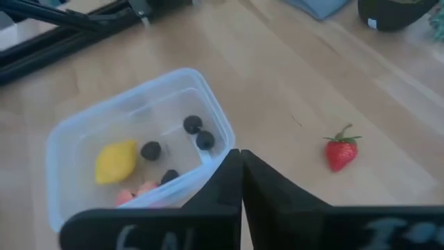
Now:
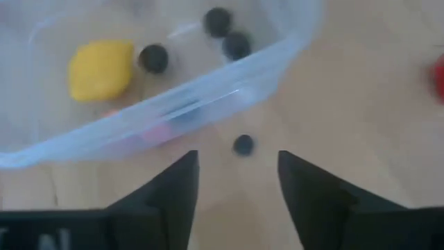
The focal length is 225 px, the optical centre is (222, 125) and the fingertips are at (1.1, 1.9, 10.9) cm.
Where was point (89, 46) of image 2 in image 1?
[109, 148]
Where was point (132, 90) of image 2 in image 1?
[136, 173]
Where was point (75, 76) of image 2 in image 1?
[97, 167]
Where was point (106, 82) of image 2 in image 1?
[119, 171]
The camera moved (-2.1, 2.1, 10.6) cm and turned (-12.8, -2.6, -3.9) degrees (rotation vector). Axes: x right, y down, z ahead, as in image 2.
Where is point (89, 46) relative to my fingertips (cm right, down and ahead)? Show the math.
In image 1: (109, 148)
Lens distortion: small
With the camera's turn undone = (109, 148) rotated by (12.8, 2.6, 3.9) degrees = (121, 90)
Shift in y = 90 - 46 = 44 px
Pixels from centre = 90 - 125 = -35 px
Depth = (focal length × move down - pixels from centre × move ahead) / shift = (225 × 2.1 - (-35) × 10.6) / 44 = (472.5 - (-371)) / 44 = 843.5 / 44 = 19.2 cm
Right of the camera ≈ -11.5 cm
Down from the camera ≈ -6.8 cm
From the fingertips = (right, down, depth) - fingertips = (-11.5, -6.8, 19.2) - (1.1, 1.9, 10.9) = (-12.6, -8.7, 8.3) cm
Would closing now pinch that exact spot? no
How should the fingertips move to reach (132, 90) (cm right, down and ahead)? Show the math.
In image 1: (136, 173)
Lens distortion: small
With the camera's turn undone = (136, 173) rotated by (12.8, 2.6, 3.9) degrees = (148, 116)
Shift in y = 116 - 90 = 26 px
Pixels from centre = 116 - 125 = -9 px
Depth = (focal length × move down - pixels from centre × move ahead) / shift = (225 × 2.1 - (-9) × 10.6) / 26 = (472.5 - (-95.4)) / 26 = 567.9 / 26 = 21.8 cm
Right of the camera = (x - centre x) × depth / focal length = (132 - 222) × 21.8 / 225 = -8.7 cm
Down from the camera = (y - centre y) × depth / focal length = (90 - 125) × 21.8 / 225 = -3.4 cm
From the fingertips = (right, down, depth) - fingertips = (-8.7, -3.4, 21.8) - (1.1, 1.9, 10.9) = (-9.8, -5.3, 10.9) cm
Would closing now pinch that exact spot? no
